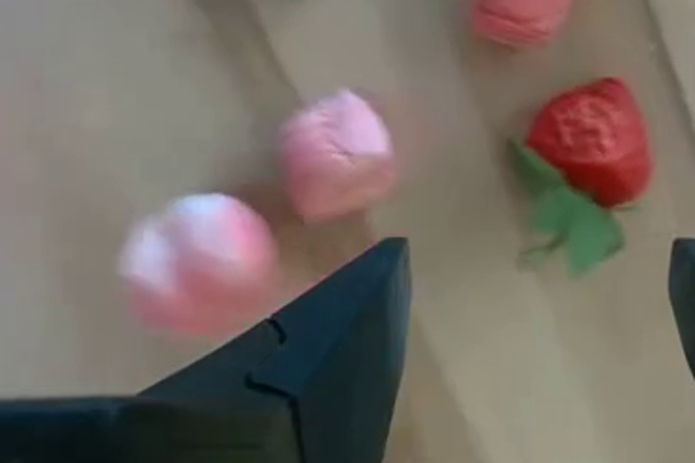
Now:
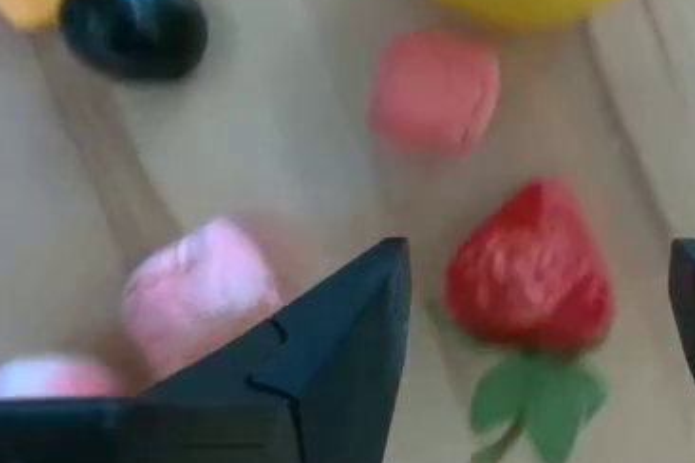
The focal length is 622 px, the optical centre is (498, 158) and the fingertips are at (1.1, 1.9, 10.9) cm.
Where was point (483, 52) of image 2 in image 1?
out of view
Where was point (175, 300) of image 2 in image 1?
[328, 144]
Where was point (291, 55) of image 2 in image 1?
out of view
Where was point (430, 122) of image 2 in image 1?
[515, 20]
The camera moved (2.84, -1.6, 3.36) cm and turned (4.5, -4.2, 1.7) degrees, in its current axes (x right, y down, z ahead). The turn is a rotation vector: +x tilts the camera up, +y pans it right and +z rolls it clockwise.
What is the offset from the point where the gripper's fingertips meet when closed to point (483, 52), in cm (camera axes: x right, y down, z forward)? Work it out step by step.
Same point in image 1: out of view, so can't triangulate
Depth by eye ≈ 11.8 cm
Right of the camera = (x - centre x) * depth / focal length = (483 - 498) * 11.8 / 622 = -0.3 cm
Down from the camera = (y - centre y) * depth / focal length = (52 - 158) * 11.8 / 622 = -2.0 cm
From the fingertips = (right, down, depth) - fingertips = (-0.3, -2.0, 11.8) - (1.1, 1.9, 10.9) = (-1.4, -3.9, 0.9) cm
Between the fingers? no
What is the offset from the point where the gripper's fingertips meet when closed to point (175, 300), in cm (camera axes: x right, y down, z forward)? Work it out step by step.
Same point in image 1: (328, 144)
Lens distortion: small
Corrected for the turn = (328, 144) rotated by (-4.5, 4.2, -1.7) degrees = (376, 197)
Disparity in x = 376 - 175 = 201 px
Pixels from centre = 376 - 498 = -122 px
Depth = (focal length * move right - pixels from centre * move ahead) / disparity = (622 * 2.84 - (-122) * 3.36) / 201 = (1766.48 - (-409.92)) / 201 = 2176.4 / 201 = 10.8 cm
Right of the camera = (x - centre x) * depth / focal length = (175 - 498) * 10.8 / 622 = -5.6 cm
Down from the camera = (y - centre y) * depth / focal length = (300 - 158) * 10.8 / 622 = 2.5 cm
From the fingertips = (right, down, depth) - fingertips = (-5.6, 2.5, 10.8) - (1.1, 1.9, 10.9) = (-6.7, 0.6, -0.1) cm
Between the fingers? no
